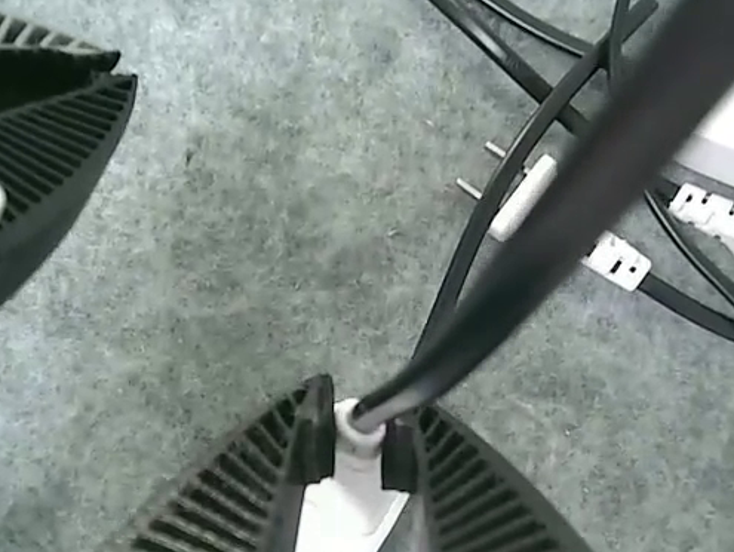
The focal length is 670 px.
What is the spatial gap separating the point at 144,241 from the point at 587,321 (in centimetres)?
12.6

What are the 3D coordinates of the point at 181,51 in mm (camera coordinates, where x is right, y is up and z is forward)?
(-55, 67, 207)

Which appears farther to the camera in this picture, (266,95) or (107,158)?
(266,95)

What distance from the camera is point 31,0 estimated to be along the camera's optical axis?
0.715 ft

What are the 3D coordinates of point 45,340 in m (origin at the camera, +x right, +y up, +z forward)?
(-0.091, -0.018, 0.195)

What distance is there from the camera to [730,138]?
0.158m

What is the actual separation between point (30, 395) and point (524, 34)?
173 millimetres

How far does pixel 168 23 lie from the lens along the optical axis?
0.210 meters

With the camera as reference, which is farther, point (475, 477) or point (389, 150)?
point (389, 150)

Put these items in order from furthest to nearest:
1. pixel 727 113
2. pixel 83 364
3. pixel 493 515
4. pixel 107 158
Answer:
1. pixel 83 364
2. pixel 727 113
3. pixel 107 158
4. pixel 493 515

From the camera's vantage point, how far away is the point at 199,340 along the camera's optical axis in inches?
7.43

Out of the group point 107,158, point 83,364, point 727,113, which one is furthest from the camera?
point 83,364

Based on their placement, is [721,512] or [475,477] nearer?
[475,477]

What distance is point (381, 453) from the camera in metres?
0.119

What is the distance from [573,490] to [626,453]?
0.66 inches

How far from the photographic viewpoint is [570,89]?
177 millimetres

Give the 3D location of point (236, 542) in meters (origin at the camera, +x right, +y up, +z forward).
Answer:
(-0.017, -0.035, 0.088)

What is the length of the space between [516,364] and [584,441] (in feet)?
0.086

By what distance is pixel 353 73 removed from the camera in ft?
0.650

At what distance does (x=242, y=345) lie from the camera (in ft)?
0.613

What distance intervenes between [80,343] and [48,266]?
25 millimetres

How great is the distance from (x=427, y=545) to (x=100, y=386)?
0.128 metres

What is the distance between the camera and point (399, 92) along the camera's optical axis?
195 millimetres
